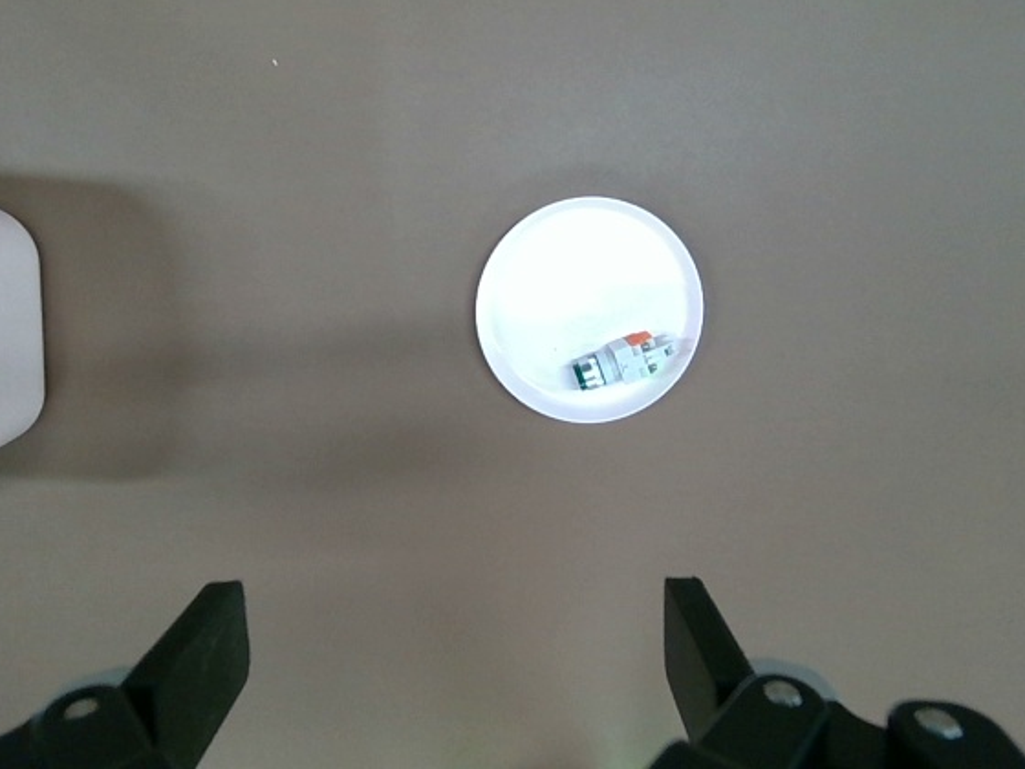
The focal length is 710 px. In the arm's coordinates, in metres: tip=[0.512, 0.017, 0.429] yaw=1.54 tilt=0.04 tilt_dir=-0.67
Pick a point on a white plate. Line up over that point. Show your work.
White plate: pixel (590, 273)
Where the gripper would land: (495, 329)
Gap right in the image ≈ 0.079 m
Gap up in the image ≈ 0.045 m
Image right, in the arm's axes = (cos(yaw), sin(yaw)) = (cos(1.54), sin(1.54)) = (0.031, 1.000)
Image up, in the arm's axes = (-sin(yaw), cos(yaw)) = (-1.000, 0.031)
Move = gap right × image right + gap up × image up = 0.079 × (0.031, 1.000) + 0.045 × (-1.000, 0.031) = (-0.043, 0.080) m
Goal = tip + move = (0.512, 0.017) + (-0.043, 0.080) = (0.469, 0.097) m
Distance to move = √((-0.043)² + 0.080²) = 0.091 m
Already lined up (within 0.02 m)? 0.091 ≥ 0.02, so no
